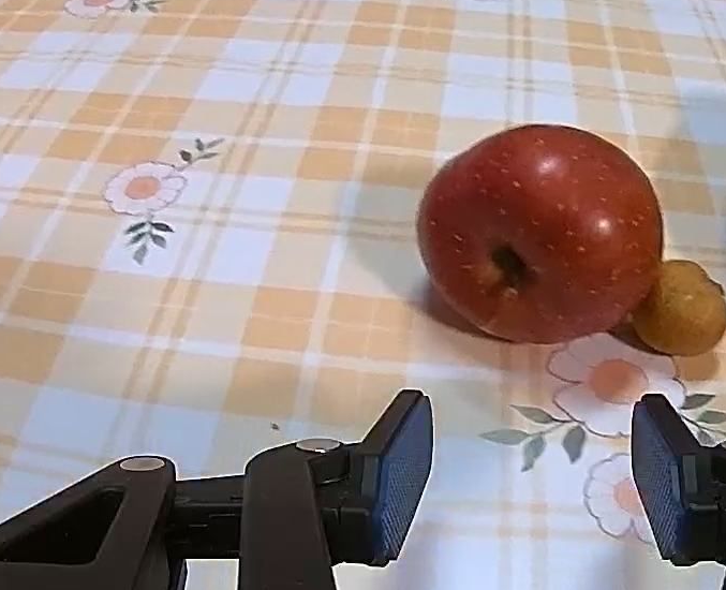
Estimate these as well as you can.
In terms of distance to the camera, between pixel 702,526 and pixel 550,391 the larger belongs to pixel 550,391.
The z-distance from the camera to pixel 305,183 is 0.283 meters.
When pixel 289,536 and pixel 254,319 are compared by camera distance, the farther is pixel 254,319.
Depth-wise, pixel 231,102 exceeds pixel 258,260 by 0.066 meters.
The 3D distance between pixel 289,536 and pixel 305,183 comes to 0.209 meters.
The distance separating pixel 550,391 and pixel 231,102 is roughly 0.183 meters.
